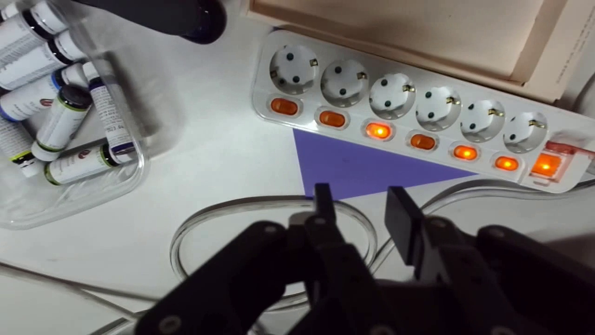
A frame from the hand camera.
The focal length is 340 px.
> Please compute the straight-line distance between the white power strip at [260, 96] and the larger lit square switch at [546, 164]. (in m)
approx. 0.269 metres
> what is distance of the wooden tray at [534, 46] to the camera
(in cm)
approx. 29.7 centimetres
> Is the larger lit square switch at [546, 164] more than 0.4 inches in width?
yep
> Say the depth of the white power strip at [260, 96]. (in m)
approx. 0.278 metres
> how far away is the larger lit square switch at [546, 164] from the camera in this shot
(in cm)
approx. 31.5 centimetres
